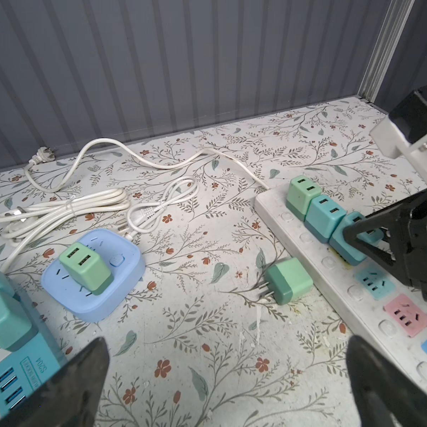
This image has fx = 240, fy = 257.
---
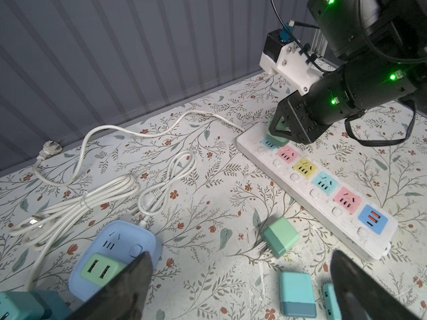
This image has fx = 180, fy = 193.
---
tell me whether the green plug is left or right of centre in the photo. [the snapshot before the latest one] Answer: left
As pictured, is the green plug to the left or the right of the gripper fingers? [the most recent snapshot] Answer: right
